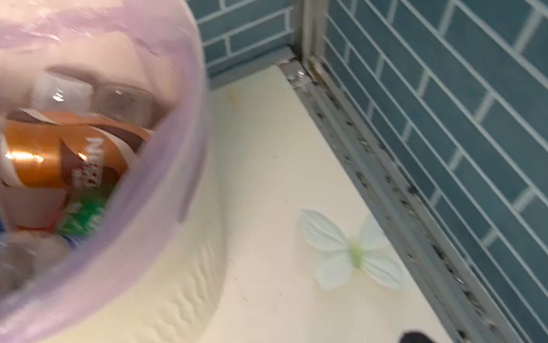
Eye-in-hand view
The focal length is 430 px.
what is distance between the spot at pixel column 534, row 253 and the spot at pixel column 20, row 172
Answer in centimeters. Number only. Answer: 44.5
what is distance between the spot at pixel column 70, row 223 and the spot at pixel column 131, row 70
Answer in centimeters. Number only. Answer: 13.7
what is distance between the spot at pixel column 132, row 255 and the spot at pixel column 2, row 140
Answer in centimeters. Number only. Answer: 16.9
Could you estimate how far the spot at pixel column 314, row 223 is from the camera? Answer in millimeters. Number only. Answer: 523
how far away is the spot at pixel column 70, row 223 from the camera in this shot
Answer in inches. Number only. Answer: 12.7
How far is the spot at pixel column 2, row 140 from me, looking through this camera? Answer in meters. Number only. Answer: 0.289
